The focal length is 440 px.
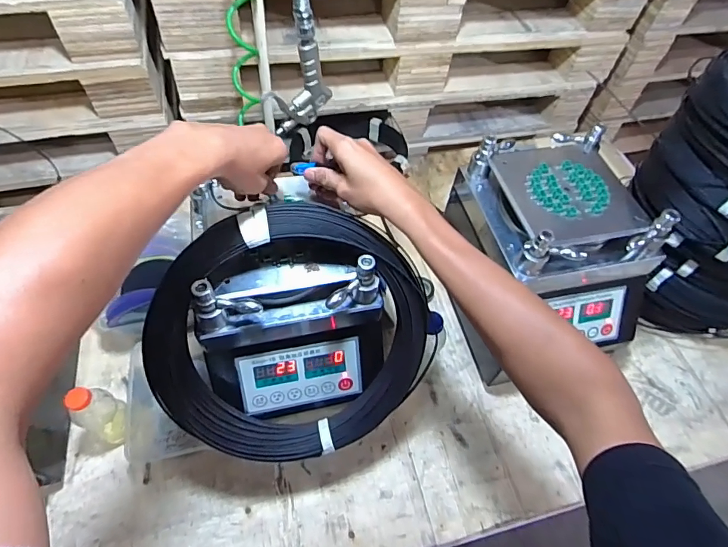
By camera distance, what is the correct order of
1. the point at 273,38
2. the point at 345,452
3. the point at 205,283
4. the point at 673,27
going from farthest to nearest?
the point at 673,27 → the point at 273,38 → the point at 345,452 → the point at 205,283

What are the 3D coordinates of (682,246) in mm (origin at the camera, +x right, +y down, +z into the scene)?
(486, -41, 670)

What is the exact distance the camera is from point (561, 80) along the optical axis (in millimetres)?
1054

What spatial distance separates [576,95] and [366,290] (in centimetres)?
95.8

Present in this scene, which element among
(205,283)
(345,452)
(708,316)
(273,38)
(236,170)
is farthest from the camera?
(273,38)

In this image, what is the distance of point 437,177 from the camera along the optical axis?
3.269ft

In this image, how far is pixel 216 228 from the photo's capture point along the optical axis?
1.608 ft

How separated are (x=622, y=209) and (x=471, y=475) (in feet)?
1.41

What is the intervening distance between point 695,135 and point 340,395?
60.7 cm

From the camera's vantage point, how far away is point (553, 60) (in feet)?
3.80

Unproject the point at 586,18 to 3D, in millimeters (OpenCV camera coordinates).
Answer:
(506, -580, 997)

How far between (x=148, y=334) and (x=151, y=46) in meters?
0.74

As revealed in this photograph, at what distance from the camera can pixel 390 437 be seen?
0.67 metres

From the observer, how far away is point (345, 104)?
99.1 cm

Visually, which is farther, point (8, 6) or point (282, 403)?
point (8, 6)

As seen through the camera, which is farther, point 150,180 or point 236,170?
point 236,170

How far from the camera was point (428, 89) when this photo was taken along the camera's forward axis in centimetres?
101.4

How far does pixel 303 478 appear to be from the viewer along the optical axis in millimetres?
629

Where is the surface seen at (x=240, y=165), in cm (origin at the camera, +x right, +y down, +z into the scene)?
(-10.9, -9.5, 38.6)

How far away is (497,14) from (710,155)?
2.028ft

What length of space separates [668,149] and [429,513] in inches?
25.16

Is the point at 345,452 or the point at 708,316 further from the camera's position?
the point at 708,316

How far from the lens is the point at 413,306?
51.8cm
